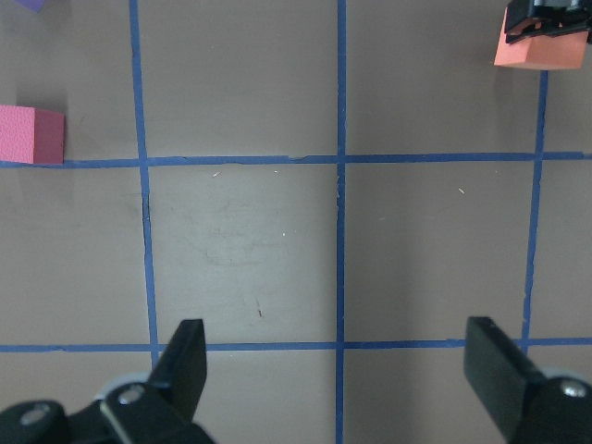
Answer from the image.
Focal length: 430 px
- the move, not forward, that aims the claw at the block at x=31, y=131? No need to be exact.
- Left 31 cm and up 7 cm
- How far ahead along the tool axis is the block at x=31, y=131 from the TCP? No need to be exact.
- 31 cm
